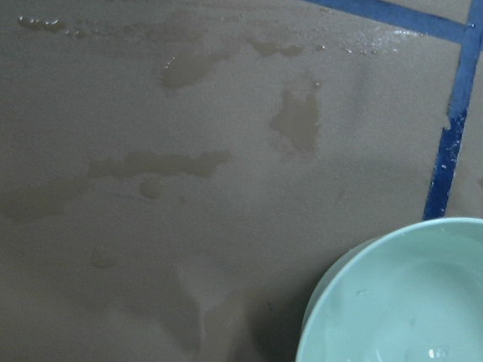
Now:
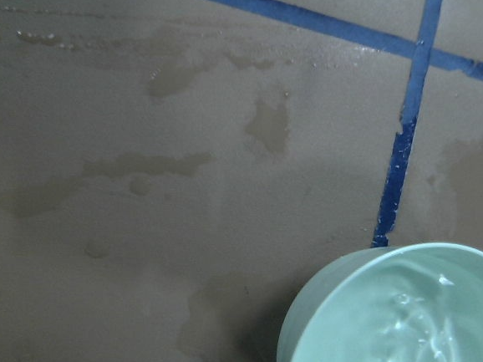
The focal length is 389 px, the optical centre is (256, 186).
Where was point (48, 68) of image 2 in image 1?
[52, 57]
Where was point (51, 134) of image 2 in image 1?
[54, 130]
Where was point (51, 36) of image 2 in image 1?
[55, 21]
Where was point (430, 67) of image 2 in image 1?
[482, 53]
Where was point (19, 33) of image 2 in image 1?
[21, 18]
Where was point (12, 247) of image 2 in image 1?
[10, 256]
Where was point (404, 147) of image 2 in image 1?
[452, 144]
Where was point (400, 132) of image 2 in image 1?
[448, 127]
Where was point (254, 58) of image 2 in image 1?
[280, 43]
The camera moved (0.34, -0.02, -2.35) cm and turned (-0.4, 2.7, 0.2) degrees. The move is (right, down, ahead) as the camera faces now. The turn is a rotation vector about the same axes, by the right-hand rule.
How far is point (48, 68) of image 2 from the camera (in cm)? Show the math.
Match in image 1: (52, 57)
Lens distortion: small
With the camera's turn undone = (52, 57) rotated by (0.4, -2.7, -0.2) degrees = (27, 51)
Parallax in x = 27 - 48 = -21 px
Pixels from centre = 27 - 256 = -229 px
Depth = (focal length * move right - pixels from centre * move ahead) / parallax = (389 * 0.34 - (-229) * (-2.35)) / (-21) = (132.26 - 538.15) / (-21) = -405.89 / (-21) = 19.3 cm
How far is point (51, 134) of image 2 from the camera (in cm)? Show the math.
Match in image 1: (54, 130)
Lens distortion: small
With the camera's turn undone = (54, 130) rotated by (0.4, -2.7, -0.2) degrees = (30, 126)
Parallax in x = 30 - 51 = -21 px
Pixels from centre = 30 - 256 = -226 px
Depth = (focal length * move right - pixels from centre * move ahead) / parallax = (389 * 0.34 - (-226) * (-2.35)) / (-21) = (132.26 - 531.1) / (-21) = -398.84 / (-21) = 19.0 cm
